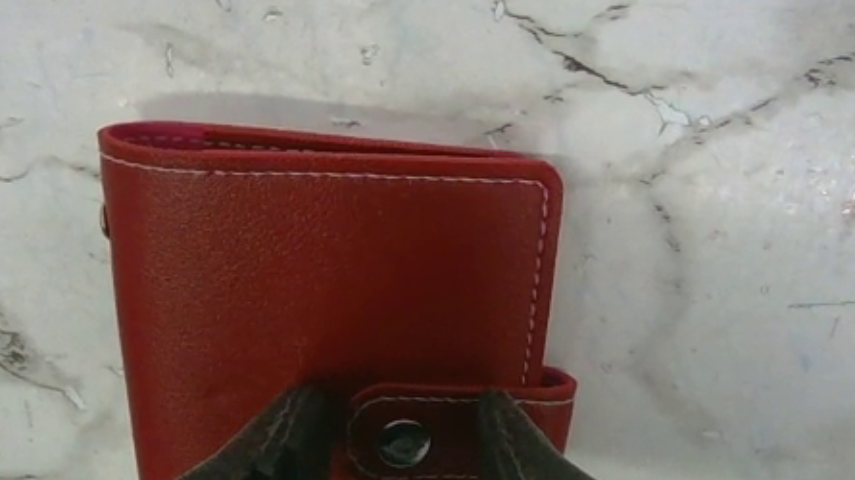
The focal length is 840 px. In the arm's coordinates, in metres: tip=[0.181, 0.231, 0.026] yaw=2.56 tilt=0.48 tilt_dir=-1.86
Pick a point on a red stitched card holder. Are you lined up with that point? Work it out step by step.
Red stitched card holder: at (337, 260)
Going straight down, the gripper lands at: (400, 408)
Error right in the image ≈ -0.010 m
Error up in the image ≈ 0.027 m
Image right, in the arm's axes = (cos(yaw), sin(yaw)) = (cos(2.56), sin(2.56)) = (-0.836, 0.549)
Image up, in the arm's axes = (-sin(yaw), cos(yaw)) = (-0.549, -0.836)
Move = error right · image right + error up · image up = -0.010 · (-0.836, 0.549) + 0.027 · (-0.549, -0.836) = (-0.006, -0.028) m
Goal = tip + move = (0.181, 0.231) + (-0.006, -0.028) = (0.175, 0.203) m
Distance to move = √((-0.006)² + (-0.028)²) = 0.029 m
Lined up (within 0.02 m)? 0.029 ≥ 0.02, so no
